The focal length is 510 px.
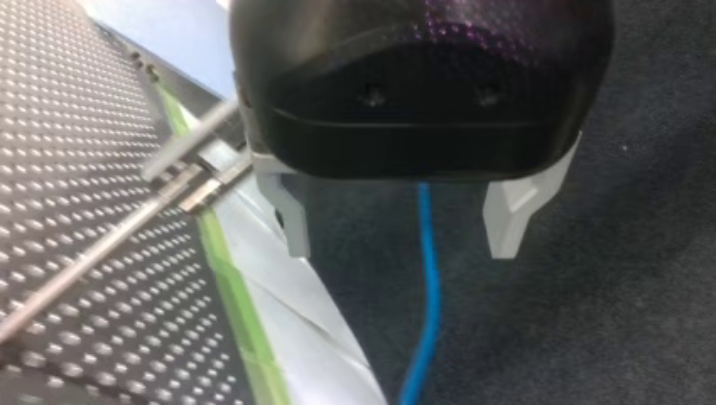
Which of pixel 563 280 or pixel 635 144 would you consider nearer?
pixel 563 280

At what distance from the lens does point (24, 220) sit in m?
0.298

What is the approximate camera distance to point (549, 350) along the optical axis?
644 millimetres

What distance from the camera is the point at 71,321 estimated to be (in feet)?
0.901

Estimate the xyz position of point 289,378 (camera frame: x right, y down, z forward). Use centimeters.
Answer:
(-6.5, 14.2, 45.3)

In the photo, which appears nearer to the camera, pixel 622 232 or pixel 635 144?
pixel 622 232

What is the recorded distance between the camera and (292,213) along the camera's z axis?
0.160 metres

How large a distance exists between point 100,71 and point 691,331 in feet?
2.386

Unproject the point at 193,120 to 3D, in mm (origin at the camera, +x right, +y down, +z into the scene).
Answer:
(-266, -153, 804)

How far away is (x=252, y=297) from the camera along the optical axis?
1.668 feet

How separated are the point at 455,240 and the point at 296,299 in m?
0.299

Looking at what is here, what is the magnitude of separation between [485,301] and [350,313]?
0.213 m

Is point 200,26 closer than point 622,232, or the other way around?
point 622,232

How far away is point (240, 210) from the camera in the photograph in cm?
71.1

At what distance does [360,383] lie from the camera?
0.638 metres

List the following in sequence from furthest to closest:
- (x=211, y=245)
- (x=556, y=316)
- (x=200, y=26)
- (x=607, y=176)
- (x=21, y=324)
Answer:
(x=200, y=26) → (x=607, y=176) → (x=556, y=316) → (x=211, y=245) → (x=21, y=324)

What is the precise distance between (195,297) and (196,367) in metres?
0.076

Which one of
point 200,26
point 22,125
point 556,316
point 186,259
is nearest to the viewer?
point 22,125

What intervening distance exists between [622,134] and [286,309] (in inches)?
21.72

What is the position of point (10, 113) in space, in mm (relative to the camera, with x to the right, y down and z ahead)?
(-251, -74, 365)

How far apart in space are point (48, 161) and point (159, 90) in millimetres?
423

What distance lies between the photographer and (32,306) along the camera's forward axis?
0.216 meters

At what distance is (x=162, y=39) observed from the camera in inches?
32.73
